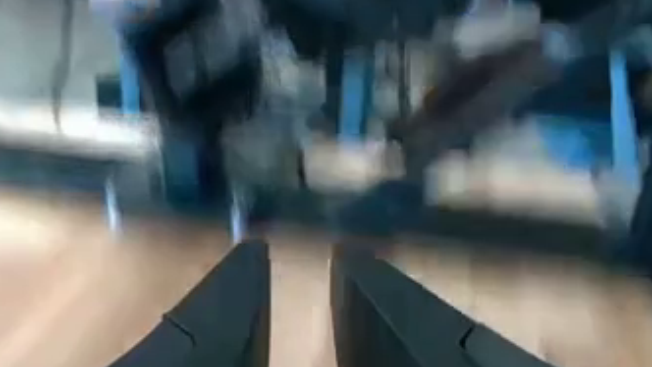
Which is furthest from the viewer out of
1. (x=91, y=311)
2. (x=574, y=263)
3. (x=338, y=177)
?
(x=338, y=177)

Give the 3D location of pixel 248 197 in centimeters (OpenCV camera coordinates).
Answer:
(-6.5, 1.1, 52.4)

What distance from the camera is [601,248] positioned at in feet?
1.665

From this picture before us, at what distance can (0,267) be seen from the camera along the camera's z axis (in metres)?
0.429

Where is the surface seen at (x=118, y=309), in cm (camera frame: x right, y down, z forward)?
(-13.5, 8.2, 40.4)

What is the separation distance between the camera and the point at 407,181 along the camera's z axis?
0.529m

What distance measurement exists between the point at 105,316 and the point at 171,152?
162mm

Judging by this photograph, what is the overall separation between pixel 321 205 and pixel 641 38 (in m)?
0.254

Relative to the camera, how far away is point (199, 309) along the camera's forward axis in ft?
0.249

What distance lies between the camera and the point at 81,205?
0.522 meters

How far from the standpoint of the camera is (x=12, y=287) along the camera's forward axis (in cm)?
41.0

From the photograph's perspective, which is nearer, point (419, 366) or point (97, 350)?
point (419, 366)

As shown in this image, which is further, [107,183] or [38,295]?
[107,183]

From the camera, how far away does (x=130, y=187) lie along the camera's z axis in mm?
529

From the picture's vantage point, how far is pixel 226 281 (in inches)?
3.36

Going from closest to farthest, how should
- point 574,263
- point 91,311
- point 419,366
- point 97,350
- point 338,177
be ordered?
1. point 419,366
2. point 97,350
3. point 91,311
4. point 574,263
5. point 338,177

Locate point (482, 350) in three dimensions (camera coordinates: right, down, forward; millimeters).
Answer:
(17, 18, 71)

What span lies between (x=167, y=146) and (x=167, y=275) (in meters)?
0.120

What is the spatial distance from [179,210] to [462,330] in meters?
0.466

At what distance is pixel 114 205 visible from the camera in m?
0.519

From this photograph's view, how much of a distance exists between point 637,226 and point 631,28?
14.7 centimetres

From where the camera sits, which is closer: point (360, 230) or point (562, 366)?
point (562, 366)
